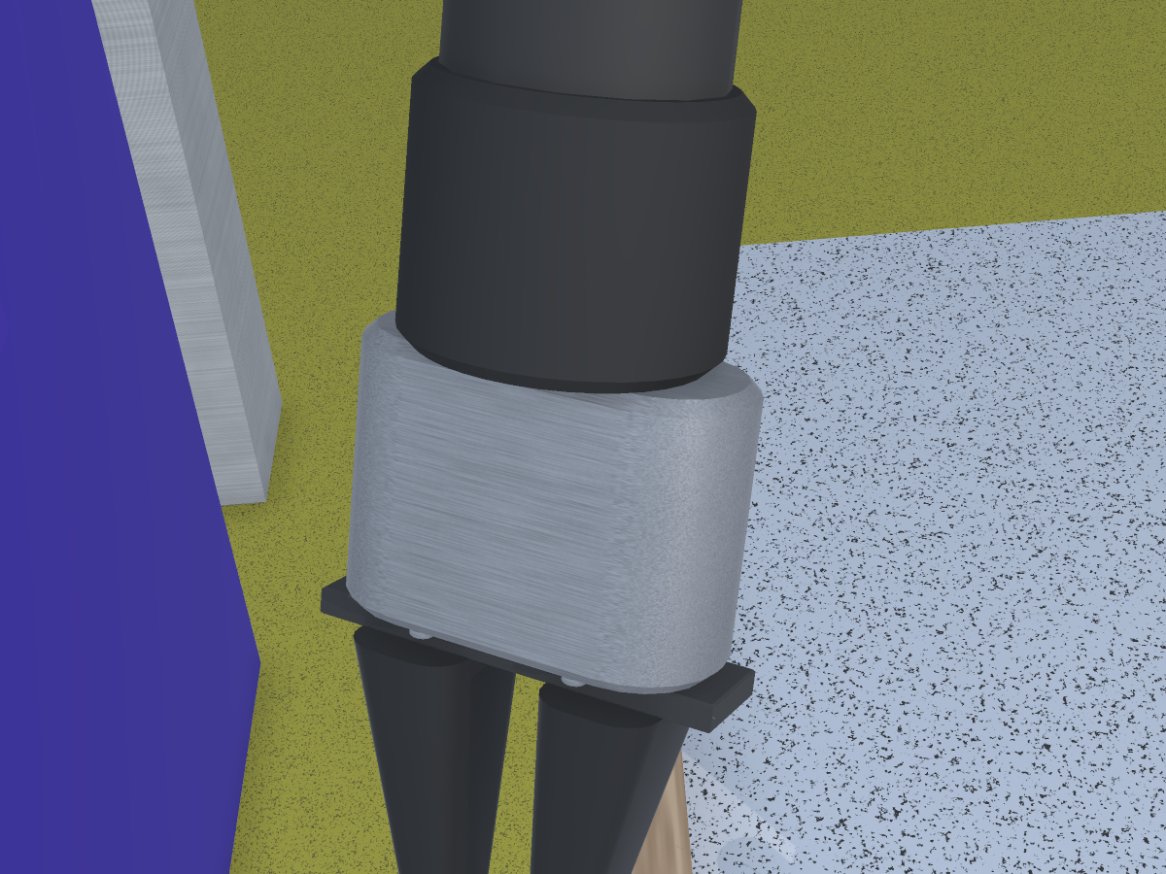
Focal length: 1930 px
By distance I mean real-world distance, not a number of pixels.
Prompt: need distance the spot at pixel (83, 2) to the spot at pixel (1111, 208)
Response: 139.1 cm

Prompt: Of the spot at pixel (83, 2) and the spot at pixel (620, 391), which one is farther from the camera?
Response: The spot at pixel (83, 2)

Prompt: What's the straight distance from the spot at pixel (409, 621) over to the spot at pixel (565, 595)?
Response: 3.6 cm

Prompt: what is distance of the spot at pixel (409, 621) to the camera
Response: 37.5 cm

